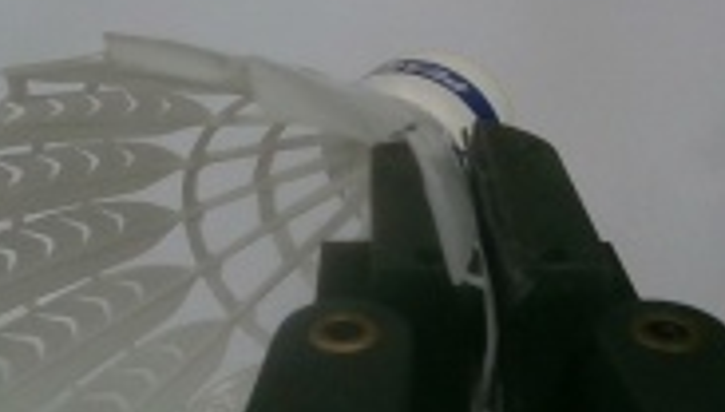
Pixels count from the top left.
**Question:** Compare the depth of the spot at pixel x=687, y=255 and the spot at pixel x=647, y=386; which is closer to the camera? Answer in a sentence.
**Answer:** It's the spot at pixel x=647, y=386.

**Question:** What is the distance between the camera and the spot at pixel x=536, y=215? Answer in a sentence.
**Answer:** The camera is 8.9 centimeters from the spot at pixel x=536, y=215.

**Question:** Which one's further back, the spot at pixel x=568, y=398 or the spot at pixel x=544, y=93? Answer in a sentence.
**Answer:** The spot at pixel x=544, y=93 is farther.

**Question:** closer one? the spot at pixel x=303, y=390 / the spot at pixel x=719, y=41
Answer in a sentence.
**Answer:** It looks like the spot at pixel x=303, y=390 is nearer.

**Question:** How much distance lies between the spot at pixel x=647, y=386 and the spot at pixel x=544, y=93, point to point? Tell me briefly.
**Answer:** Somewhere around 40.6 centimeters.

